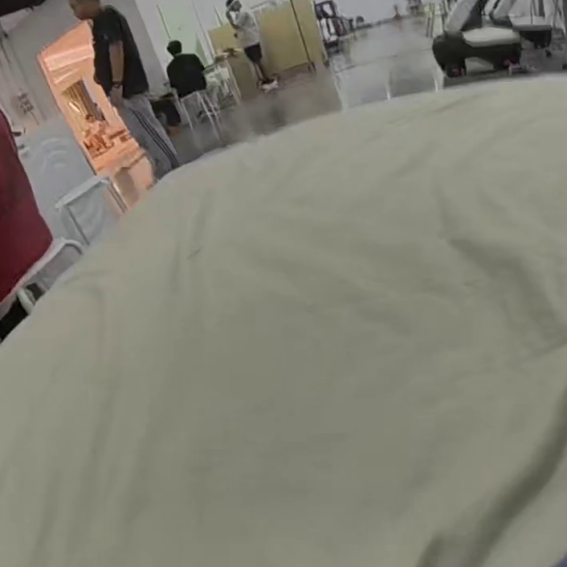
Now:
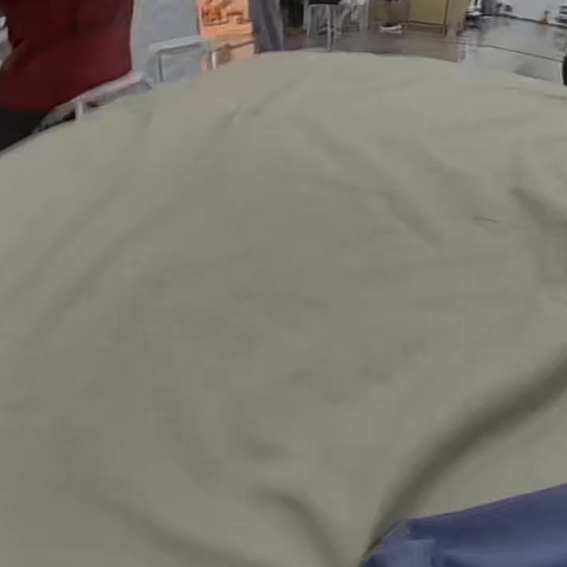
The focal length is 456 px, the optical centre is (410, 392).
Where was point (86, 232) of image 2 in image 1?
[109, 439]
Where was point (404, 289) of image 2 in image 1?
[407, 394]
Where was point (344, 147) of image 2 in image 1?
[290, 261]
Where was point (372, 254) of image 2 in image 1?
[366, 369]
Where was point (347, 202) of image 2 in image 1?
[321, 323]
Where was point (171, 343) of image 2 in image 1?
[246, 521]
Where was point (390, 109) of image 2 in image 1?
[310, 197]
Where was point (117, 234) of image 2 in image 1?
[139, 431]
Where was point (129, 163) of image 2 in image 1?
[108, 350]
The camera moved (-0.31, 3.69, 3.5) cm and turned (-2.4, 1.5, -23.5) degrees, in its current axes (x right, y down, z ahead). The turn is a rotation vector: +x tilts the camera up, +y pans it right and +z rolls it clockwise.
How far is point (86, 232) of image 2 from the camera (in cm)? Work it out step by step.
Same point in image 1: (109, 439)
Lens distortion: too large to triangulate
Estimated depth ≈ 23.8 cm
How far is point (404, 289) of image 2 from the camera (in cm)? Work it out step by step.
Same point in image 1: (407, 394)
Lens distortion: small
Corrected for the turn = (407, 394) rotated by (2.4, -1.5, 23.5) degrees = (399, 372)
Disparity in y = 372 - 289 = 83 px
Pixels from centre = 372 - 392 = -20 px
Depth = (focal length * move down - pixels from centre * move ahead) / disparity = (456 * 3.69 - (-20) * 3.5) / 83 = (1682.64 - (-70)) / 83 = 1752.64 / 83 = 21.1 cm
